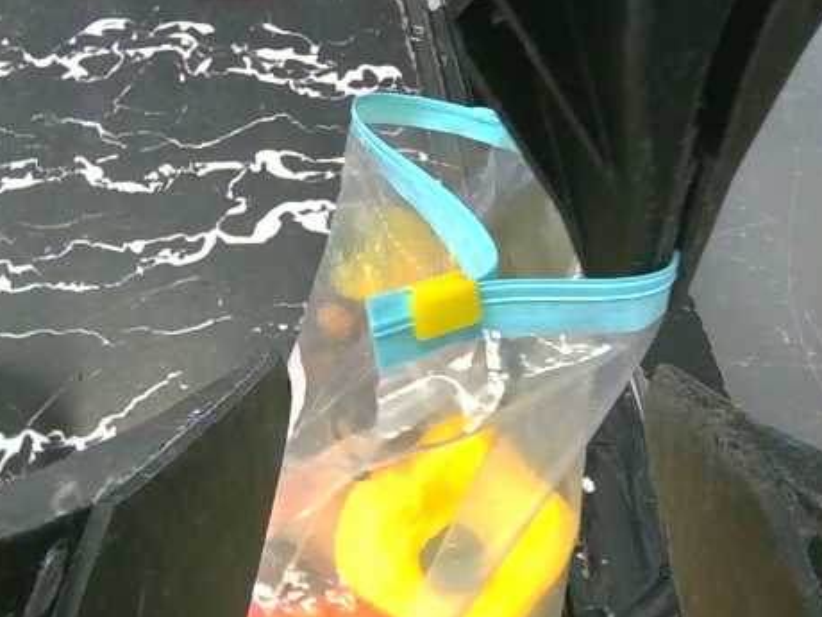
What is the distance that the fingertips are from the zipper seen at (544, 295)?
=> 2.4 centimeters
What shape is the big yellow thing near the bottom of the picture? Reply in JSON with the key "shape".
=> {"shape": "ring"}
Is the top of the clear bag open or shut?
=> Open
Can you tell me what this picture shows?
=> A clear plastic bag with a blue zip and a yellow slider, holding colourful items including a yellow ring-shaped one, is seen between dark gripper parts against a black surface with white marble-like veins.
